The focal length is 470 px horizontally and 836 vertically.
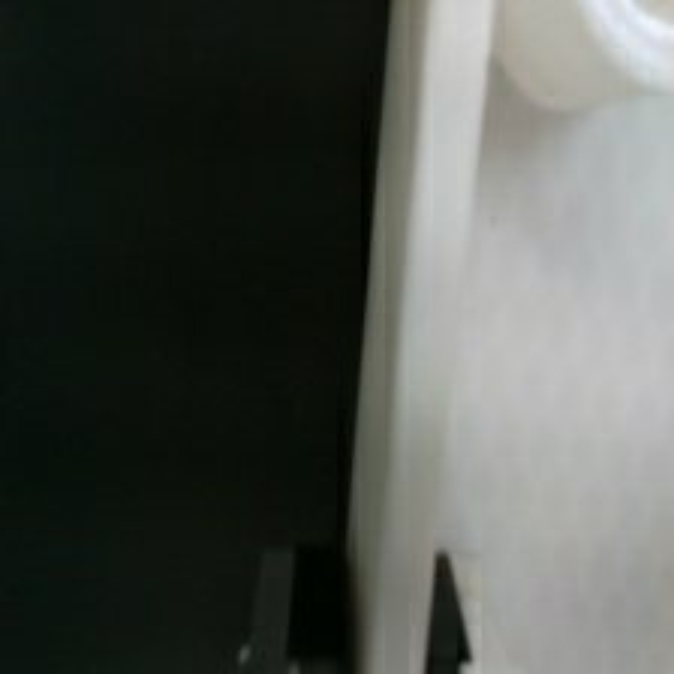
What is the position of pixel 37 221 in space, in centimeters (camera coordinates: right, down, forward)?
(-8.1, -1.7, 12.7)

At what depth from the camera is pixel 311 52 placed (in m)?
0.115

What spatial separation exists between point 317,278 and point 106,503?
0.072m

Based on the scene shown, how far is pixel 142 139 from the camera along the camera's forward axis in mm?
121

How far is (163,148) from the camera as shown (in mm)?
121

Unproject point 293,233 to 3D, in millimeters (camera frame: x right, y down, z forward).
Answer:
(-13, -14, 123)

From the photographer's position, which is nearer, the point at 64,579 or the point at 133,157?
the point at 133,157

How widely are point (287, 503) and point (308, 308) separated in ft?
0.109

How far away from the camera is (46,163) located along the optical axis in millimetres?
124

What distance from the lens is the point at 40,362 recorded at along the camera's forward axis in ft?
0.435

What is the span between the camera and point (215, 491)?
0.136m

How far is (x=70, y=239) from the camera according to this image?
4.99 inches

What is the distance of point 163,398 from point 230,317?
24mm

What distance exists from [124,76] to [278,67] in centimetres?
3.9

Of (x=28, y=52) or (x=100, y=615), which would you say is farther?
(x=100, y=615)

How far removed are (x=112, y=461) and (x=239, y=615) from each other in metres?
0.044

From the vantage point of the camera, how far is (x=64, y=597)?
14.3cm

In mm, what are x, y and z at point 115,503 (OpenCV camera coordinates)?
(-65, 28, 138)

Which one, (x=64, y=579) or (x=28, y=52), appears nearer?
(x=28, y=52)

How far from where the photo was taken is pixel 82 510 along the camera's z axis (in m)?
0.139
